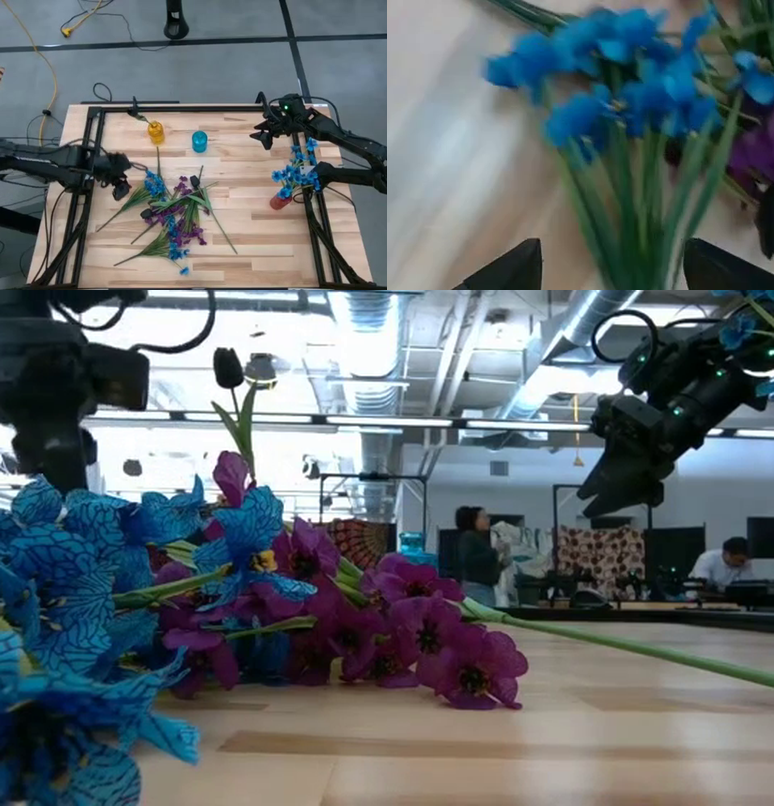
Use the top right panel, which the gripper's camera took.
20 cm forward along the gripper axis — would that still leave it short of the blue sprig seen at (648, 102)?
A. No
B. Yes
A

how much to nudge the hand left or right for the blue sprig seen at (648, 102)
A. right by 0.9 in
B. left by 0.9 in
A

